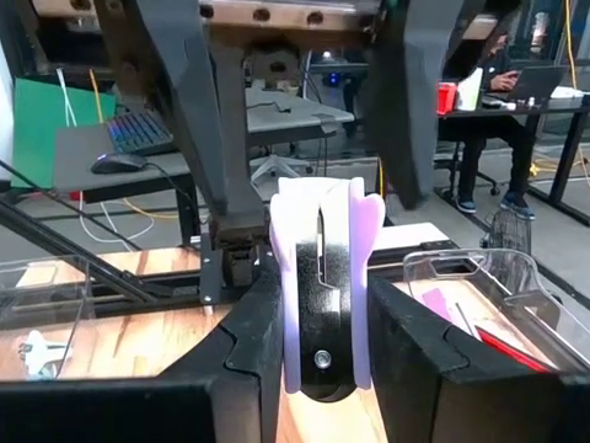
<question>I want the one farther from the camera, the spot at pixel <582, 291> or the spot at pixel <202, 48>.
A: the spot at pixel <582, 291> B: the spot at pixel <202, 48></question>
<answer>A</answer>
<question>If I'm looking through this camera, how far away is the spot at pixel <79, 345>?
A: 1.7 ft B: 4.8 ft C: 1.0 ft D: 2.8 ft</question>
<answer>A</answer>
<question>Would the spot at pixel <529, 106> be farther from the viewpoint than the spot at pixel <10, 142>?
A: Yes B: No</question>
<answer>B</answer>
